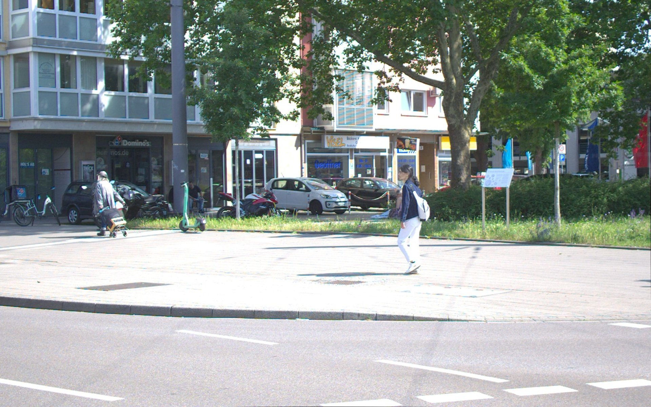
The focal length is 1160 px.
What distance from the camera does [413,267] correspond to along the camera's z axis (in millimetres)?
18414

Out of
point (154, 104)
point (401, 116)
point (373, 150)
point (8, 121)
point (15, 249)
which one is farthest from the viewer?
point (373, 150)

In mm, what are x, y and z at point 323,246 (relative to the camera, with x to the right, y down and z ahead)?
(4, 897, 22243)

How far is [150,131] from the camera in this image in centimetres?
4523

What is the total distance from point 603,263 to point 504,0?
87.2 feet

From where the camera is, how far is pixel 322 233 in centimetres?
2502

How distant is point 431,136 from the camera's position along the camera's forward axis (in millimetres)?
60106

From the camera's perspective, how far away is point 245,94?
97.1ft

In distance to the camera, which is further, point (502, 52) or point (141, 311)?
point (502, 52)

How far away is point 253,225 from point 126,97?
1692 centimetres

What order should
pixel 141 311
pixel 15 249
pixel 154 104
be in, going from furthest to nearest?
pixel 154 104
pixel 15 249
pixel 141 311

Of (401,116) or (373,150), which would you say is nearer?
(401,116)

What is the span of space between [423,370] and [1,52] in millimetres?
33846

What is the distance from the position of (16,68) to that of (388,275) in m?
26.5

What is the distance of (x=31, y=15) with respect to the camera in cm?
4036

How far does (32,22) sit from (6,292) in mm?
27344

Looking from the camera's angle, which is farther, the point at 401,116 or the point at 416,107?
the point at 416,107

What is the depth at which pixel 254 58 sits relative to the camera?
99.8 feet

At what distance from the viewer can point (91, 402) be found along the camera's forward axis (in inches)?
306

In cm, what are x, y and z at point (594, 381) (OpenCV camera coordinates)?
(196, 131, 843)

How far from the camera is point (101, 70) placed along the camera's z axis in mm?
41846

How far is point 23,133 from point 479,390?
115ft

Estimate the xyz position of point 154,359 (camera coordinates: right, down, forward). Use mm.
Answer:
(-1404, 1321, 9657)
